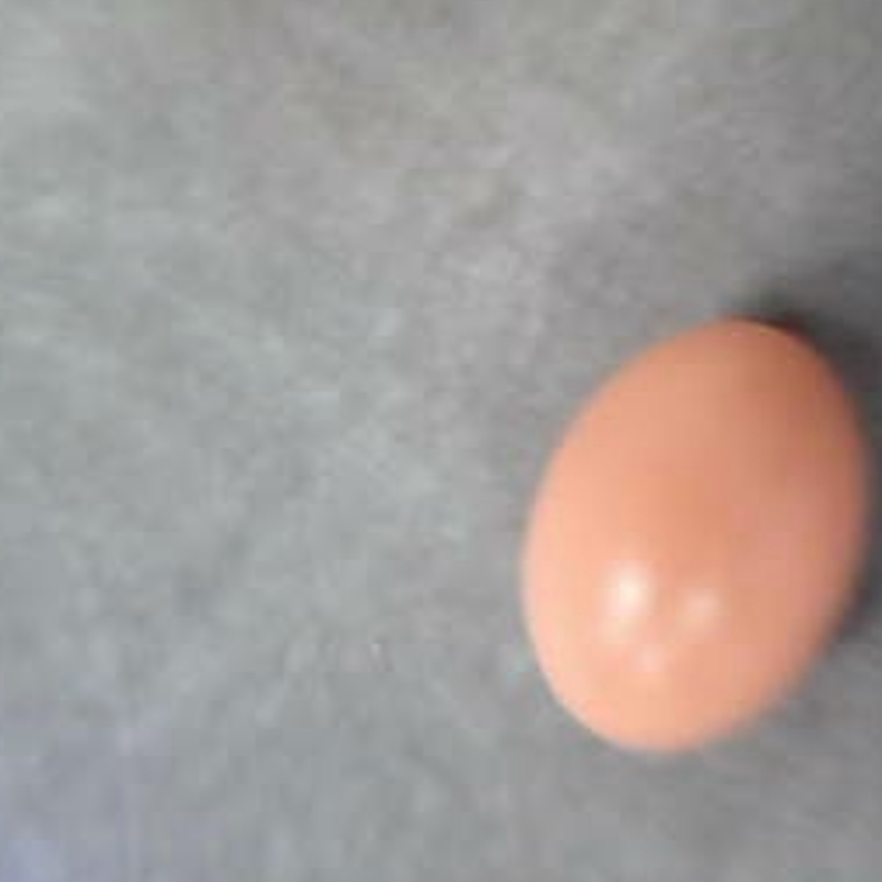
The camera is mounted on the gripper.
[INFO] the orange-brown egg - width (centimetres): 4.7
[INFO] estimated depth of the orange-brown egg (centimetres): 20.4
